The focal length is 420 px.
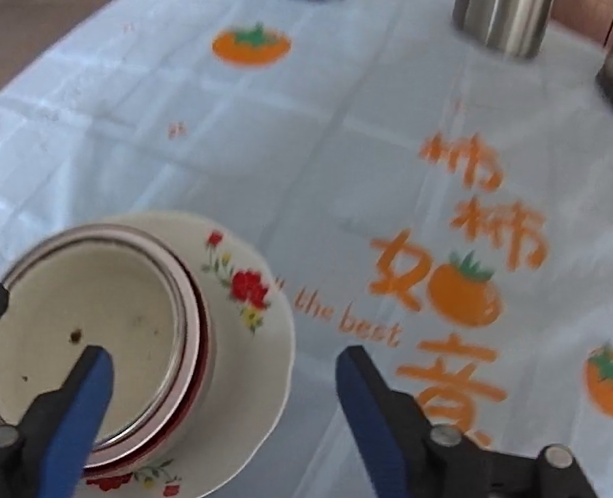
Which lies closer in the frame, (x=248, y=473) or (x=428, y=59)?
(x=248, y=473)

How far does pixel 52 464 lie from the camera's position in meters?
0.063

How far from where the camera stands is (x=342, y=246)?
0.294 metres

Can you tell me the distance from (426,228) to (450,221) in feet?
0.075

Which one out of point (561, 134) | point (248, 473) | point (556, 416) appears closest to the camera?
point (248, 473)

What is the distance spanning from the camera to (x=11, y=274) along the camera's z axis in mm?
173

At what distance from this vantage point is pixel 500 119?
0.382 metres

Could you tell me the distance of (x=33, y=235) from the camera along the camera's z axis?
11.20 inches

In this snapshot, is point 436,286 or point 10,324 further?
point 436,286

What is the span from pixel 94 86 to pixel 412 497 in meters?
0.465

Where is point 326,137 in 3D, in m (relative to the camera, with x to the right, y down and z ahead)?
(0.019, -0.095, 0.350)

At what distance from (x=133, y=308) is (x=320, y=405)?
0.121m

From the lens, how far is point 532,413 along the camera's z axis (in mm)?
235

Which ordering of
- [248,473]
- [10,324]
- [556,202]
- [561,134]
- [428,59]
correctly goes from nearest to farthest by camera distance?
[10,324], [248,473], [556,202], [561,134], [428,59]

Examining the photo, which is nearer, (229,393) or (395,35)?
(229,393)

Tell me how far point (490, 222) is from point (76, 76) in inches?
17.95

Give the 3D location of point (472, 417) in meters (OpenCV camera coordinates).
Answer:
(0.109, 0.103, 0.234)

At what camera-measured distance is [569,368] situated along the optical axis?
251 mm

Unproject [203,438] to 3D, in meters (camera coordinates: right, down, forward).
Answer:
(-0.049, 0.098, 0.194)

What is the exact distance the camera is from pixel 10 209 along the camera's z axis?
298 millimetres

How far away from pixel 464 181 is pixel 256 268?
20.3cm

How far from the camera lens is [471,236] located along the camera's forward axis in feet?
0.997

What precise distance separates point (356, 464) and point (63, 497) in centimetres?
18.8
